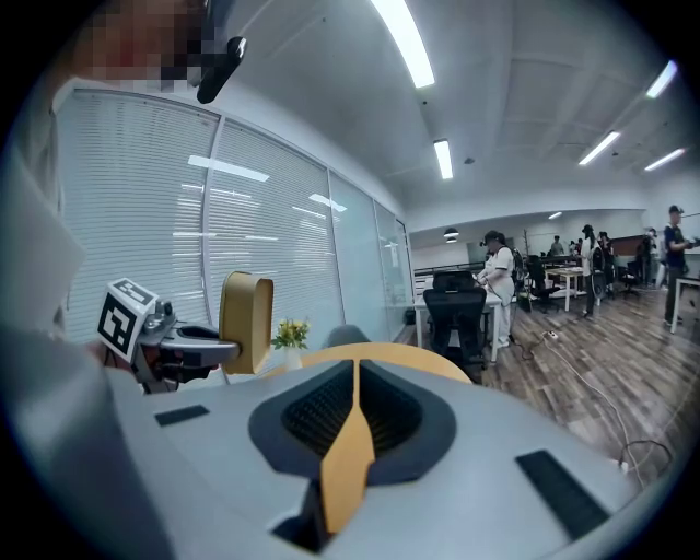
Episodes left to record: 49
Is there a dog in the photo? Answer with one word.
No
The point at x=365, y=172 or the point at x=416, y=260, farther from camera?
the point at x=416, y=260
From this vantage point, how far off is the point at x=247, y=310 in m? A rough figure will do.
0.2 m
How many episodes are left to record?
49 episodes
Taking depth into account, what's the distance between the point at x=365, y=172 and the point at x=247, y=310 in m? A rough figure will do.
2.9 m
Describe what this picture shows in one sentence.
A fisheye view from a gripper shows a large room with a wood-look floor, glass partitions with blinds, a round table with flowers, and several people standing near desks in the background.
Q: distance between the point at x=416, y=260 and the point at x=462, y=277 in m? A rough figure will do.
5.3 m
